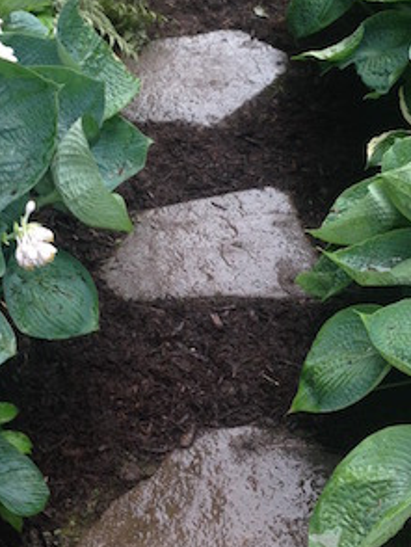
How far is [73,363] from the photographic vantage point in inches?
86.3

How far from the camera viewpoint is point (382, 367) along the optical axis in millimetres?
1841

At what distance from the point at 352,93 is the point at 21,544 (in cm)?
144

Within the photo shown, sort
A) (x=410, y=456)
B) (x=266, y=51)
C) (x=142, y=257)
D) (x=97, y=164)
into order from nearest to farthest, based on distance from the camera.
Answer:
(x=410, y=456) < (x=97, y=164) < (x=142, y=257) < (x=266, y=51)

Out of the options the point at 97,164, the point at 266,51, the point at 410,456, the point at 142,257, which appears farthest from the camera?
the point at 266,51

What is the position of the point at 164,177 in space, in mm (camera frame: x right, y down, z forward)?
(-97, -228, 2593)

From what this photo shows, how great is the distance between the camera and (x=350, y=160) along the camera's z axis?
260cm

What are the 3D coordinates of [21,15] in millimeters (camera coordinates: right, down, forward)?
(-357, -499, 2101)

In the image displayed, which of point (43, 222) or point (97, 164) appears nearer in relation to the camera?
point (97, 164)

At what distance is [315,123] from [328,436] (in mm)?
934

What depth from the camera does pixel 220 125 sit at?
273 cm

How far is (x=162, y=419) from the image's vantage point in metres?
2.10

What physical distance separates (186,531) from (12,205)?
644mm

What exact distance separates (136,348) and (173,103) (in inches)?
32.2

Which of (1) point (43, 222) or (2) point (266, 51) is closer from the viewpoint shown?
(1) point (43, 222)

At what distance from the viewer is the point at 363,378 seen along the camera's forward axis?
1851 millimetres

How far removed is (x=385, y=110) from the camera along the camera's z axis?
272cm

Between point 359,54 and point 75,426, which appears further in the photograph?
point 359,54

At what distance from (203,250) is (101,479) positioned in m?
0.62

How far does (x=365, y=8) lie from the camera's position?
273 centimetres

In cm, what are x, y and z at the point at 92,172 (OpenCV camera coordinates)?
(-19, -17, 182)

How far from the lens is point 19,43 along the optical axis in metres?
2.00

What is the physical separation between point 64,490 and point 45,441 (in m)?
0.11
